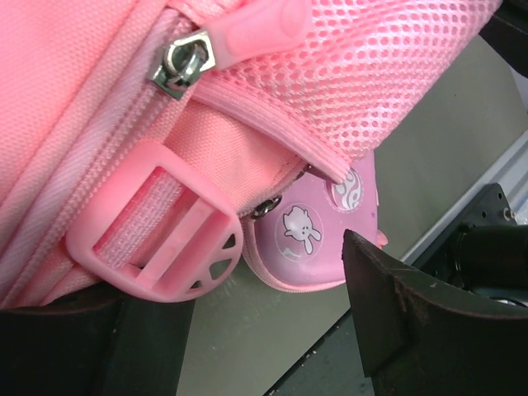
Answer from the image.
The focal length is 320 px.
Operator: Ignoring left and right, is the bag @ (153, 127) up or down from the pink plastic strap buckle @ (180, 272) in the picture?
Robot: up
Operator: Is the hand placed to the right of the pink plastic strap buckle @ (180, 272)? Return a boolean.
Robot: true
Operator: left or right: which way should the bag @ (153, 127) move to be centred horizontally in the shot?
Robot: right
